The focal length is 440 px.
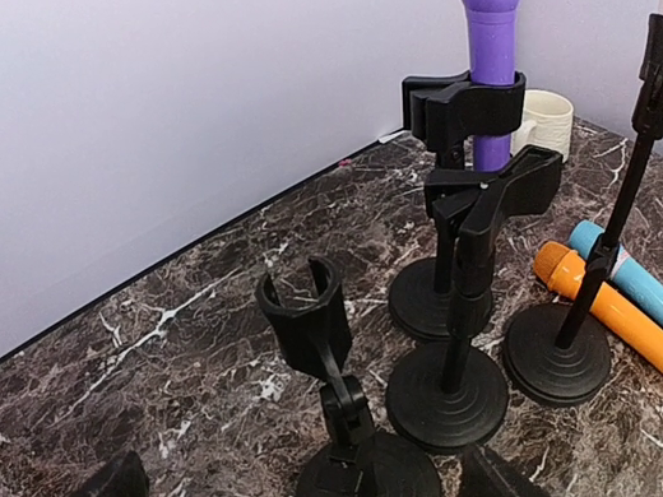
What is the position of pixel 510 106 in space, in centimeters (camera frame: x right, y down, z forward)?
(13.0, -10.1, 28.7)

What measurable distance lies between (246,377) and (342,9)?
0.50 meters

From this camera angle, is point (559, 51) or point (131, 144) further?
point (559, 51)

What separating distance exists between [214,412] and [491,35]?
0.39 m

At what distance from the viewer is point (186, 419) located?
375 millimetres

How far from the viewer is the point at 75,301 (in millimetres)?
513

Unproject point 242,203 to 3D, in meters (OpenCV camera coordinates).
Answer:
(-0.127, -0.065, 0.617)

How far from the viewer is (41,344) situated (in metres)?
0.46

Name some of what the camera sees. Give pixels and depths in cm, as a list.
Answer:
- cream cup [546,121]: 54.5 cm

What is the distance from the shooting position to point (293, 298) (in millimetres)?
472

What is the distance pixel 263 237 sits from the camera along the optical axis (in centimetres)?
55.3

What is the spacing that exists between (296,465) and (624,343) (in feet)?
1.11

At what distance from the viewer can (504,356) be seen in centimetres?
37.8

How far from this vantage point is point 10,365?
43.2cm

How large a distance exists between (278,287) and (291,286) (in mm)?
15

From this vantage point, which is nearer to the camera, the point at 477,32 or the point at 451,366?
the point at 477,32

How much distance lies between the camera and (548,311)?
1.302ft

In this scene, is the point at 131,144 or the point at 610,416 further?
the point at 131,144
